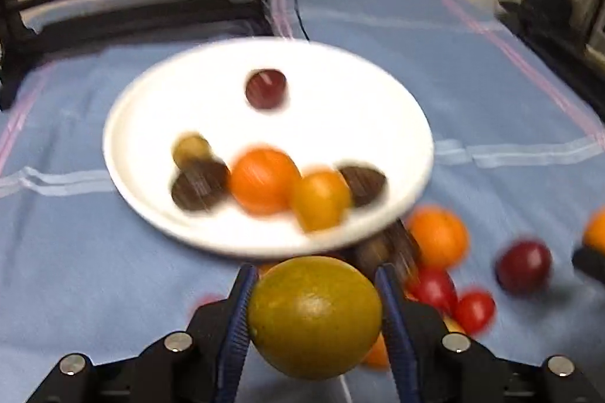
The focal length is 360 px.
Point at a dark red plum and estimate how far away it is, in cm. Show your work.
Pixel: (266, 88)
Opposite edges: (245, 90), (287, 90)
Size in pixels = 287 - 245 = 42 px
Real size: about 3.6 cm
Depth = focal length * real size / size in pixels = 360 * 3.6 / 42 = 30.9 cm
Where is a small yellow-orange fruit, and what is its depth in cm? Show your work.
Pixel: (321, 199)
Opposite edges: (307, 173), (334, 227)
Size in pixels = sqrt((334 - 307)^2 + (227 - 173)^2) = 60 px
Real size: about 3.5 cm
Depth = focal length * real size / size in pixels = 360 * 3.5 / 60 = 21.0 cm
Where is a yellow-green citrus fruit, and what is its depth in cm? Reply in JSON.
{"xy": [315, 316], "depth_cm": 8.9}
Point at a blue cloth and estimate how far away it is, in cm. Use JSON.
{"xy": [28, 269], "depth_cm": 18.6}
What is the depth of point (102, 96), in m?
0.322
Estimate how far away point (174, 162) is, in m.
0.249
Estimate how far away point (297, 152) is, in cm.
28.9
